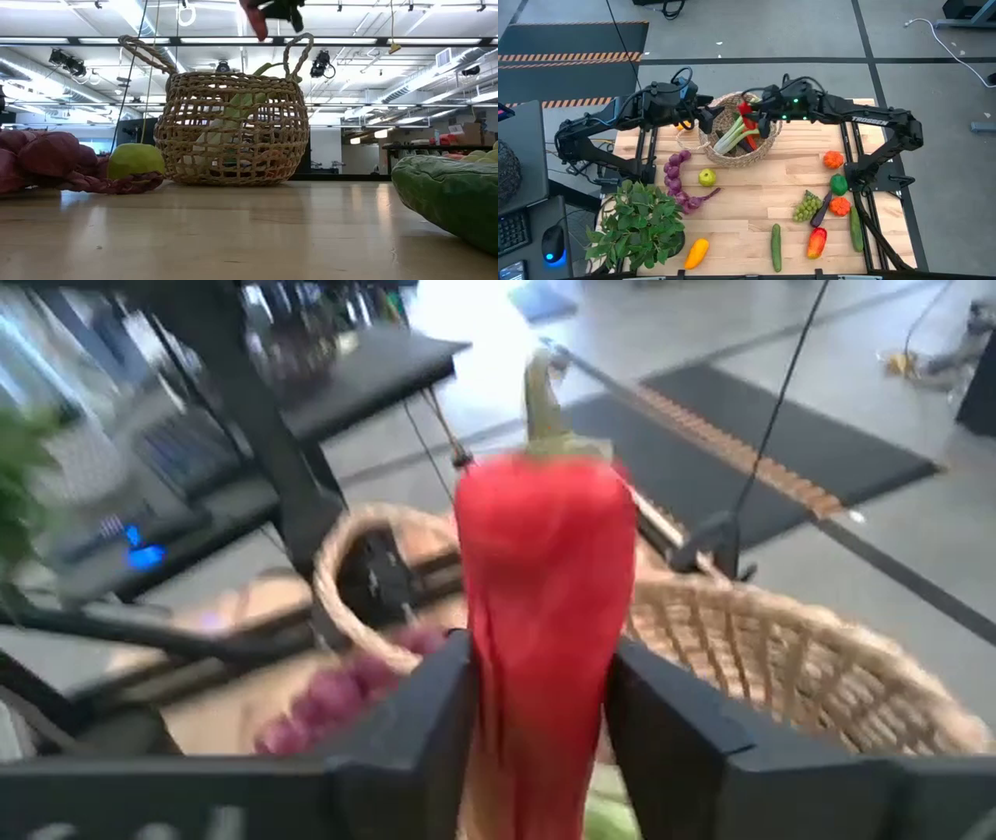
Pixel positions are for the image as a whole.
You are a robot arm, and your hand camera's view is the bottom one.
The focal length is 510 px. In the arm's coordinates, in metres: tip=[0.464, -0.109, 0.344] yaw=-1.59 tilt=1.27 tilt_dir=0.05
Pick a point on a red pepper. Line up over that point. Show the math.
Red pepper: pixel (542, 576)
Spot straight below the gripper: (539, 648)
Error right in the picture ≈ 0.004 m
Error up in the picture ≈ -0.014 m, after correcting for the viewing angle (in raw pixels, the point is above the landing spot)
Picture right, in the arm's axes = (cos(yaw), sin(yaw)) = (cos(-1.59), sin(-1.59)) = (-0.019, -1.000)
Picture up, in the arm's axes = (-sin(yaw), cos(yaw)) = (1.000, -0.019)
Move = error right * picture right + error up * picture up = 0.004 * (-0.019, -1.000) + (-0.014) * (1.000, -0.019) = (-0.014, -0.004) m
Goal = tip + move = (0.464, -0.109) + (-0.014, -0.004) = (0.450, -0.113) m
Length of the move = sqrt((-0.014)^2 + (-0.004)^2) = 0.015 m
Lined up already (within 0.02 m)? 0.015 < 0.02, so yes
